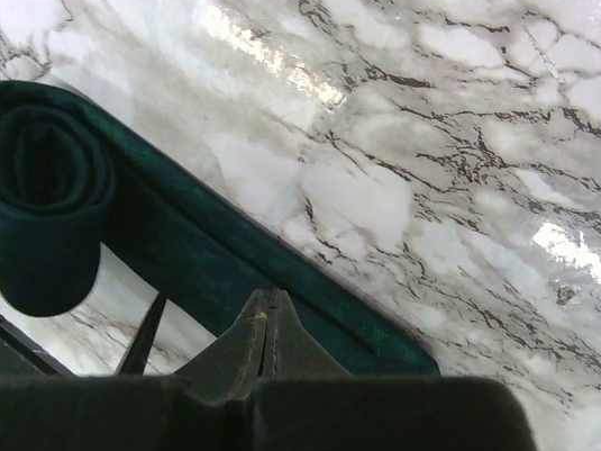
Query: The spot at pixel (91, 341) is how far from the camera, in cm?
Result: Around 28.5 centimeters.
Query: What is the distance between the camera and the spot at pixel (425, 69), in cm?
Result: Looks like 13.2 centimeters.
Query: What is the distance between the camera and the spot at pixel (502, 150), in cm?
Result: It's roughly 13.3 centimeters from the lens.
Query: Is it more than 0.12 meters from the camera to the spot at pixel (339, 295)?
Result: yep
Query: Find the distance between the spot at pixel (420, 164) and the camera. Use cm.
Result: Roughly 14.5 centimeters from the viewpoint.
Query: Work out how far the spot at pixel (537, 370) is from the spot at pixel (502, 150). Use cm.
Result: The distance is about 8.5 centimeters.
